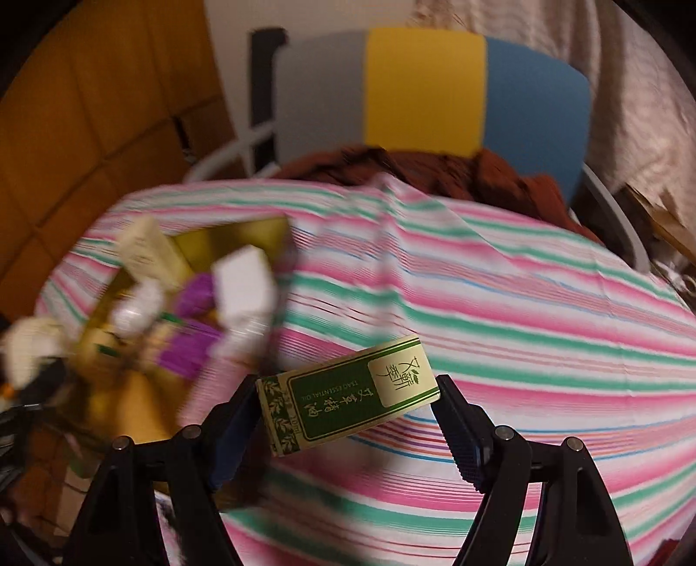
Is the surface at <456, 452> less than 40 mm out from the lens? nope
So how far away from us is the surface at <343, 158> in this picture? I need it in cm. 57.2 cm
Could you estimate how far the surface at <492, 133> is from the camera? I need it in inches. 23.5 in
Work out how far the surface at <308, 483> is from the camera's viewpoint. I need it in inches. 6.4 in
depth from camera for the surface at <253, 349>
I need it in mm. 205 mm
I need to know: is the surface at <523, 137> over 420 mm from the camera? yep
